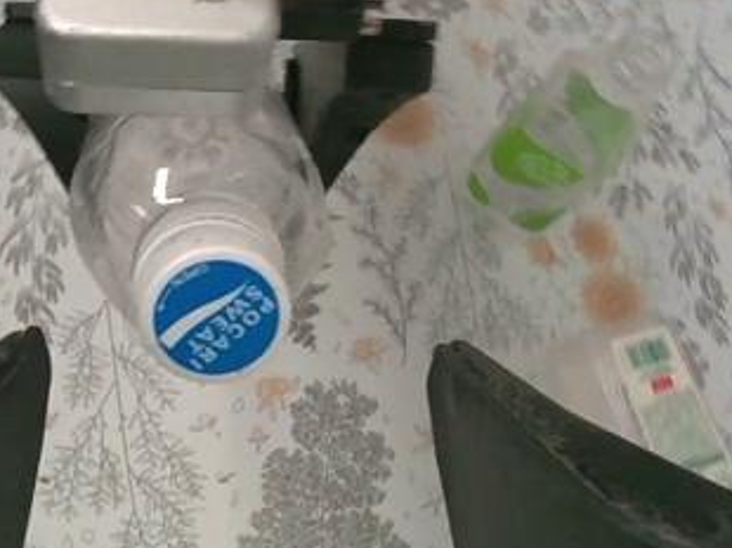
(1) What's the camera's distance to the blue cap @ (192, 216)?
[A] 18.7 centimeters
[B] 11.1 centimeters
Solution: [A]
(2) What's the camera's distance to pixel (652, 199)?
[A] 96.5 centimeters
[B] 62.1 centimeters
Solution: [B]
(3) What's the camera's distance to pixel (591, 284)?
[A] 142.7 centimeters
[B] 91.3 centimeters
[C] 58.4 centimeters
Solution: [C]
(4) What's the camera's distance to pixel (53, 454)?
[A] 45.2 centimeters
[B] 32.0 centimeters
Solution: [A]
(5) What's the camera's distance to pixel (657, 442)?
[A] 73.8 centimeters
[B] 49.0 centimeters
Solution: [B]
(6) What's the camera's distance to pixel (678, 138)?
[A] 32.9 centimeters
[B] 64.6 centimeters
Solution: [B]
